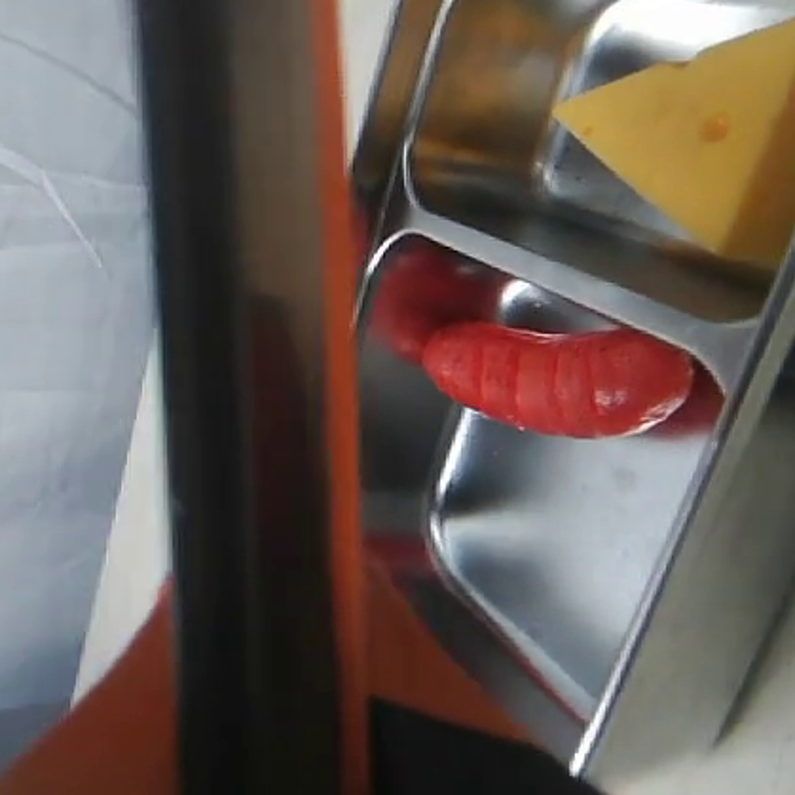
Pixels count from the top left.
how much do we translate the arm in the plane perpendicular to the gripper's axis to target the divider seen at <558, 268>
Answer in mm. Reply in plain English. Answer: 69 mm right and 16 mm up.
gripper to the sausage seen at <558, 376>: go left or go right? Reply in plain English. Answer: Right, I think.
What's the approach-axis offset to the divider seen at <558, 268> from the fingertips (mm)? Reply in plain English. Answer: 124 mm in the pointing direction.
The sausage seen at <558, 376>: still ahead of the fingertips after they advance 70 mm in the direction they face? True or false? Answer: True
